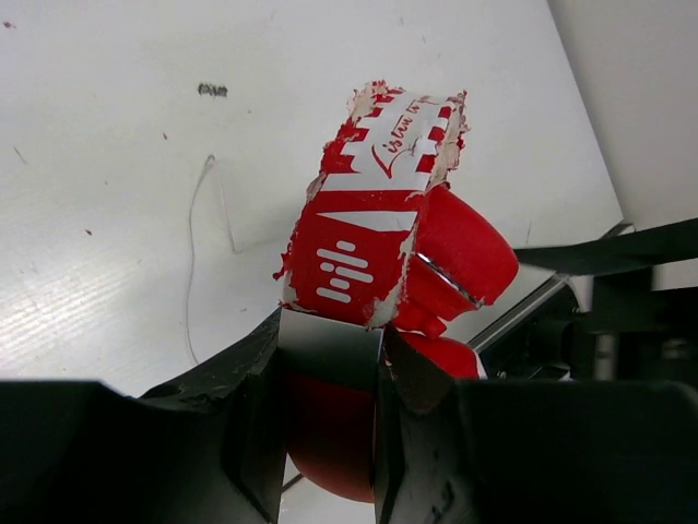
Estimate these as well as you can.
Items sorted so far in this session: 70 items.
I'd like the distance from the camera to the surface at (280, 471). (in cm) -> roughly 11.7 centimeters
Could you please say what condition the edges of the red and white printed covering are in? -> Worn and peeling
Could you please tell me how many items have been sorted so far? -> So far, 70 items have been sorted.
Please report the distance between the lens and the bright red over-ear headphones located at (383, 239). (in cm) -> roughly 9.3 centimeters
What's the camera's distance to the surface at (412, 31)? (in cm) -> roughly 53.8 centimeters
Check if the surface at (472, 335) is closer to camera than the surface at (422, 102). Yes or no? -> no
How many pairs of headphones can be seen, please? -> One pair
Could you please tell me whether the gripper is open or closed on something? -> Closed on a red headband
